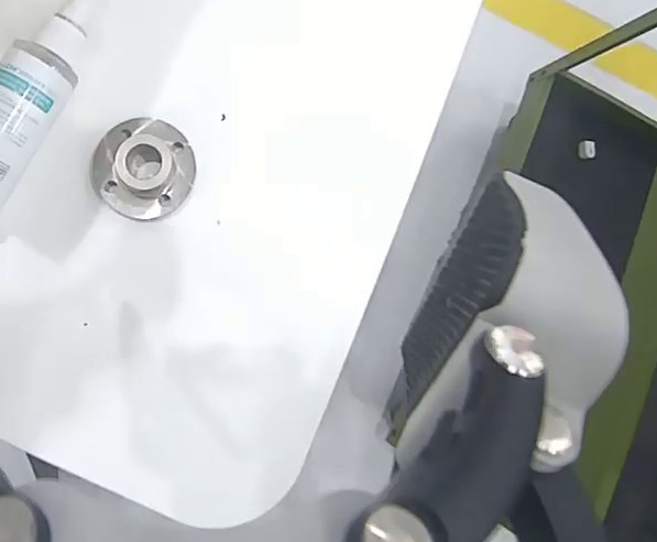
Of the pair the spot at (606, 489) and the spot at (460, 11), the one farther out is the spot at (606, 489).
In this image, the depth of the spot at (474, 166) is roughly 105 cm.
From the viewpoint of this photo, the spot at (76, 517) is 6 cm away.
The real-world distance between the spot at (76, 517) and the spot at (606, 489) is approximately 57 cm.
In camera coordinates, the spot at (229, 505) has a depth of 29 cm.
